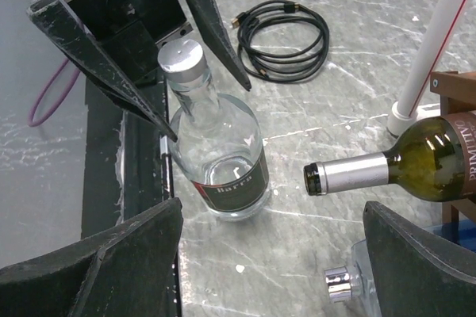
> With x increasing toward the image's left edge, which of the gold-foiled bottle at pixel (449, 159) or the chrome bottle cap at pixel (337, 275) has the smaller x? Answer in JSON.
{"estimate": "the gold-foiled bottle"}
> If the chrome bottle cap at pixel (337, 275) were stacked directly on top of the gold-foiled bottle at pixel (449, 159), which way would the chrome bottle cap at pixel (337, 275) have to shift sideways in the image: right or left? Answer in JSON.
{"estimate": "right"}
